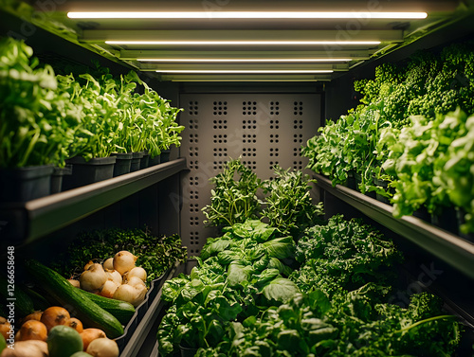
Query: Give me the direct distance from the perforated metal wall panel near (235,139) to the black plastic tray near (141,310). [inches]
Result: about 29.0 in
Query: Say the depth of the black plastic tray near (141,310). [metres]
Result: about 1.454 m
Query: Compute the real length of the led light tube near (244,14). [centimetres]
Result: about 66.7 cm
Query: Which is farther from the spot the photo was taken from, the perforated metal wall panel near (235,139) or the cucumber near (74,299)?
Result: the perforated metal wall panel
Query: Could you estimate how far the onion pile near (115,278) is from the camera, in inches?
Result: about 59.6 in
